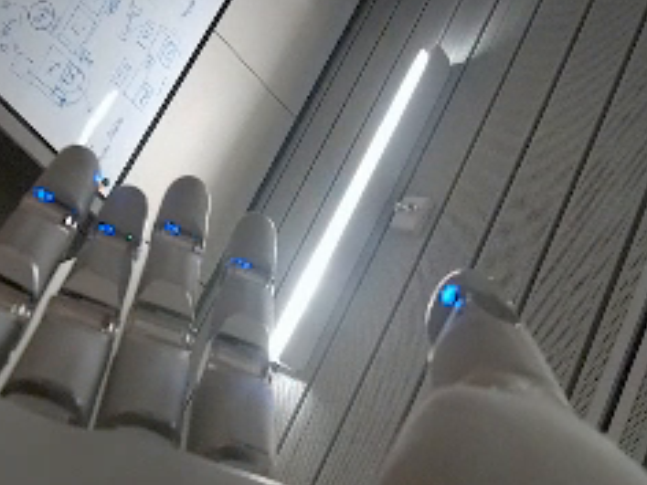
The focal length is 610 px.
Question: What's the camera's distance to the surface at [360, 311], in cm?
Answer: 204.3 cm

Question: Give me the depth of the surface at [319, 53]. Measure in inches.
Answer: 114.4 in

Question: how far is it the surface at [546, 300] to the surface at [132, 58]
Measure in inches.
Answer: 60.3 in

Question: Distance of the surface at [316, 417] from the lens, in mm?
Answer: 1915 mm

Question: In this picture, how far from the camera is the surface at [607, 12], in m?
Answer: 2.083 m

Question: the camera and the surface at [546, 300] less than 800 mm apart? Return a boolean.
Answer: false

